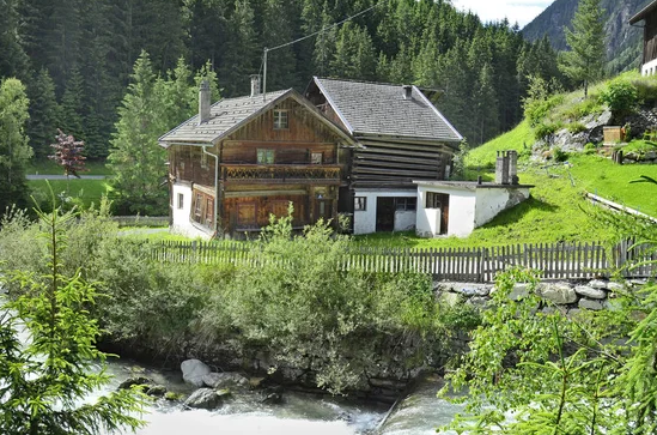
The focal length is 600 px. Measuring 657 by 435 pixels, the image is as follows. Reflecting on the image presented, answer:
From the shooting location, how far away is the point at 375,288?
18.7m

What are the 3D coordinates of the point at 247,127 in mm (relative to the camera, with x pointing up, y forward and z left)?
(4228, 28027, 3836)

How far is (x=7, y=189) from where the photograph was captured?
113ft

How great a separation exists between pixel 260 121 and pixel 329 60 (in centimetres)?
5178

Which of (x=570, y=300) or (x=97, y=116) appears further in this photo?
(x=97, y=116)

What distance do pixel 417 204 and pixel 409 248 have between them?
12.2 meters

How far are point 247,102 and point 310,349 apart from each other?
1679 cm

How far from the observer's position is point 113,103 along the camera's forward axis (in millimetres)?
57095

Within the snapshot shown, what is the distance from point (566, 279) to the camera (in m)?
17.6

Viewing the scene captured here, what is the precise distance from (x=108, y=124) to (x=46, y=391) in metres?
53.2

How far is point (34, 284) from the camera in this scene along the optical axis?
266 inches

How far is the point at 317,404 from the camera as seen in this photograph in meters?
16.2

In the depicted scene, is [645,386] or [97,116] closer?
[645,386]

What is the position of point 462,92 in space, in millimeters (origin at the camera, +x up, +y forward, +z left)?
(15676, 75393, -16877)

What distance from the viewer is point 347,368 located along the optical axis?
1699 cm

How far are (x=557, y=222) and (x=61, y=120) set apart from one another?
41.8 meters

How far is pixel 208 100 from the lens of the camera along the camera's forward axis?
31.3 m

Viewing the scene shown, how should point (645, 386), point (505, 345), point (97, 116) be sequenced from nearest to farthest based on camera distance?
1. point (645, 386)
2. point (505, 345)
3. point (97, 116)

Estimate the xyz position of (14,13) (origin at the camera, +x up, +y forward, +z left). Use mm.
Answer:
(17770, 51736, 27390)

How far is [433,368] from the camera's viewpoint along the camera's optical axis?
56.9 ft

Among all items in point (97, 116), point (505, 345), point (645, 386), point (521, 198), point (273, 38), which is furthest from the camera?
point (273, 38)

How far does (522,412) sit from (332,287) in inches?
512

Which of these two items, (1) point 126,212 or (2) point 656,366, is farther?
(1) point 126,212
